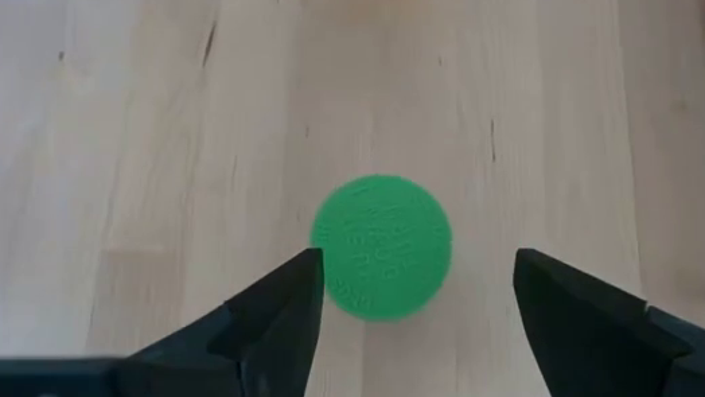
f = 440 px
**Question:** How far from the camera would you say the green cap at pixel (382, 246) is? Give it in cm. Number only.
**Answer:** 13

**Question:** Check whether the distance from the camera to the spot at (136, 377) is below 7.2 centimeters. (Y/N)
**Answer:** Y

**Question:** What's the distance to the spot at (354, 41) from the camera position? Give it in cm. Number only.
**Answer:** 25

**Question:** Can you see whether the spot at (10, 22) or the spot at (67, 257) is farther from the camera?
**Answer:** spot at (10, 22)

**Question:** Distance of the spot at (487, 181) from the lens? Give it in cm. Number only.
**Answer:** 23

**Question:** Compare the spot at (303, 353) with the spot at (372, 201): which one is closer to the camera?
**Answer:** spot at (303, 353)

**Question:** Find the real distance, not the image one, between the spot at (136, 377) and the green cap at pixel (382, 246). Give it in cm. Number only.
**Answer:** 9

**Question:** How far apart are the spot at (372, 201) and the spot at (354, 41) in real space, point to point? Give it in cm. Number only.
**Answer:** 15

